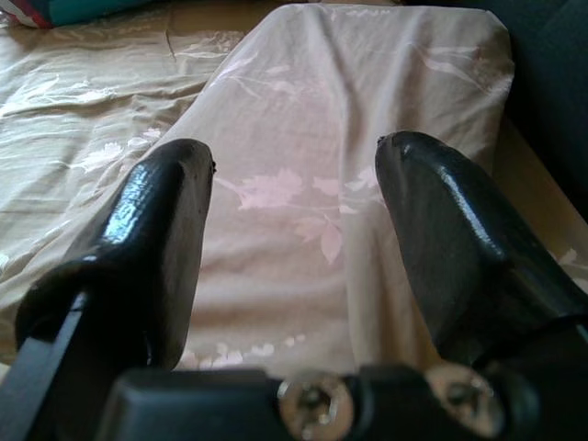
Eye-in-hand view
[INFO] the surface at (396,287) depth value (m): 0.24
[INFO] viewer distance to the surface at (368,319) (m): 0.23
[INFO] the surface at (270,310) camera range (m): 0.26
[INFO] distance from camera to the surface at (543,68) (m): 0.46
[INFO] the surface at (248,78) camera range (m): 0.46
